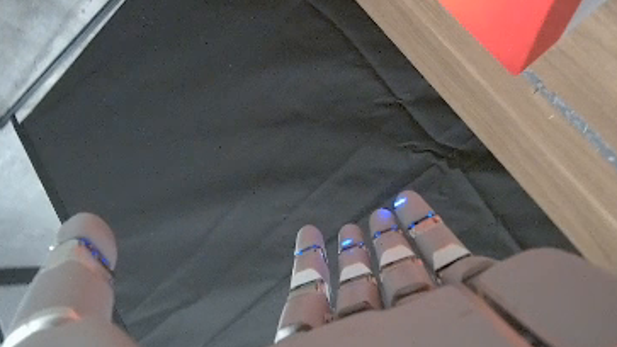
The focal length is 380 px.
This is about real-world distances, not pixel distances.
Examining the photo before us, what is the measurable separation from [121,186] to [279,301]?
1.513 ft

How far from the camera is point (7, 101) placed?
104.4cm

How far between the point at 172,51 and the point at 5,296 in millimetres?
1322

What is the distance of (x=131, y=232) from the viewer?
84.5cm

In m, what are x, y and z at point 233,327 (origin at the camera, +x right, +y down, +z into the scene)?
(-0.152, 0.289, 0.735)

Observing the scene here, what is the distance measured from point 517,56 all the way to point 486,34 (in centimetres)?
1.9

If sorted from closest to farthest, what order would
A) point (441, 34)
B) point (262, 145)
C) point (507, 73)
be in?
point (507, 73) < point (441, 34) < point (262, 145)

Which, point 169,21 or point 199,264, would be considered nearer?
point 199,264

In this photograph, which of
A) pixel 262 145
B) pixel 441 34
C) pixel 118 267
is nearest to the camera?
pixel 441 34

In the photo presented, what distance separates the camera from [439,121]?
654 mm

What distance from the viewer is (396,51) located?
695 mm

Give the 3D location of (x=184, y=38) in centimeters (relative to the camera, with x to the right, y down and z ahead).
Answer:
(-27.6, -27.0, 86.2)

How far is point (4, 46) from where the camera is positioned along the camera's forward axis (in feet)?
3.112

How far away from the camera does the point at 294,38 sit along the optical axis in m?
0.767

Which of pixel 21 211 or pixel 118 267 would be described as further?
pixel 21 211

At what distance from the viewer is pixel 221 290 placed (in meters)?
0.752

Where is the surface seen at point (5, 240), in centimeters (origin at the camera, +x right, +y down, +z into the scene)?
(-116.8, 24.1, 139.4)

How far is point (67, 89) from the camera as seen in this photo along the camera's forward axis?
96.3 centimetres

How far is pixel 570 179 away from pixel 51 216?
1648mm

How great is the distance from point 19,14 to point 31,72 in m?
0.157

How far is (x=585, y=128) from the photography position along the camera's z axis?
0.336 metres

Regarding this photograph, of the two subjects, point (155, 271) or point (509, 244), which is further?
point (155, 271)

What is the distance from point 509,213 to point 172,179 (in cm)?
65.3
